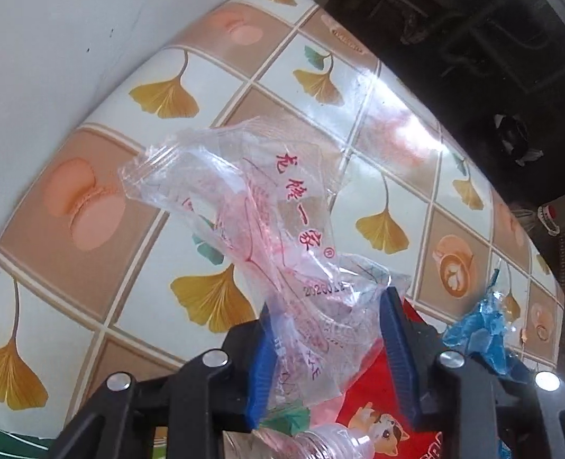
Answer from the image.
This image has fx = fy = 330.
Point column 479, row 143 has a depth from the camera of 88.7 cm.
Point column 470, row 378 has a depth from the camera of 6.2 cm.
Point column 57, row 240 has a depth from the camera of 15.5 cm.
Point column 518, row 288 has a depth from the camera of 30.5 cm.
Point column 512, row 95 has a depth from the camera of 89.8 cm.
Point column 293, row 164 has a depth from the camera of 15.1 cm.
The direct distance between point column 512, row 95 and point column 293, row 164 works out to 120.4 cm.
